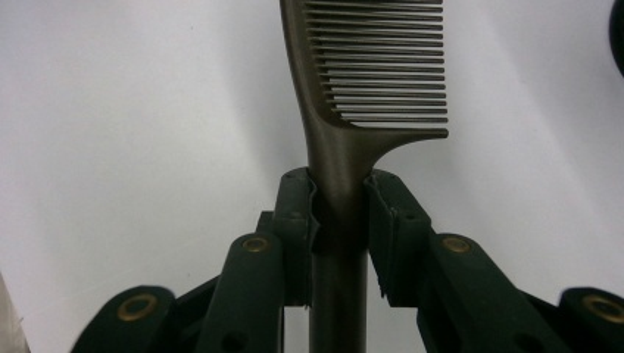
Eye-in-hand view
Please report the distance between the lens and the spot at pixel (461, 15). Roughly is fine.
155 mm.

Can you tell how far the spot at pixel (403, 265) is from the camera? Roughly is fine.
69 mm.

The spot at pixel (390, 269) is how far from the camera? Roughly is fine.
70 mm.

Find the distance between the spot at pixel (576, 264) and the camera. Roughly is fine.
144 mm.

